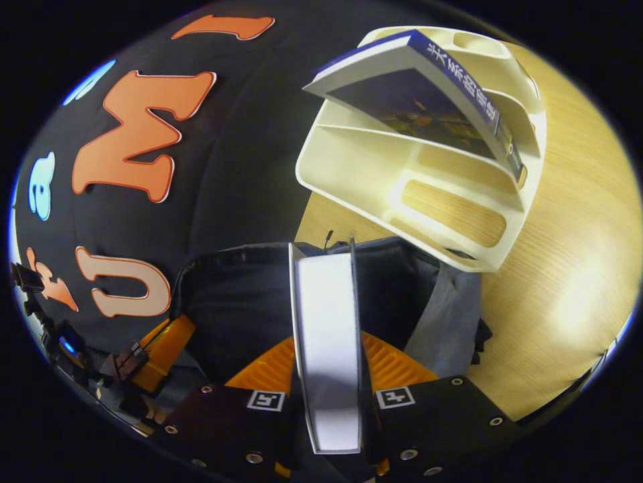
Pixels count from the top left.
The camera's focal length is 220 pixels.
Prompt: How far from the camera would you say pixel <433, 378> is (mm)?
Response: 72 mm or so.

Prompt: Need to know if pixel <262, 121> is further from the camera than pixel <240, 267>.
Response: yes

Prompt: Estimate how far from the lens pixel <387, 349> is. [mm]
Response: I'd say 108 mm.

Prompt: What is the depth value of pixel <205, 316> (mm)?
Response: Looks like 194 mm.

Prompt: i need the depth for pixel <253, 188>
[mm]
Response: Looks like 506 mm.

Prompt: What's the as-the-crow-flies distance from pixel <387, 349> to pixel <205, 316> (mm)?
Response: My estimate is 186 mm.

Prompt: Give me the depth of pixel <459, 169>. [mm]
Response: Roughly 232 mm from the viewpoint.

